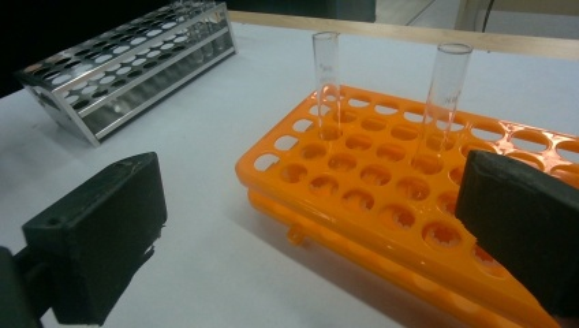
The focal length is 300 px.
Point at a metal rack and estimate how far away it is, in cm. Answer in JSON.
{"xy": [101, 81], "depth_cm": 32.5}
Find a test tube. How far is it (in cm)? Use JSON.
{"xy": [327, 58], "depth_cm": 18.0}
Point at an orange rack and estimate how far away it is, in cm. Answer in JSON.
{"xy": [343, 187], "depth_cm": 17.2}
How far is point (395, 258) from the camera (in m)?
0.146
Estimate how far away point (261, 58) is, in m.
0.430
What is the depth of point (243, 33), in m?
0.509
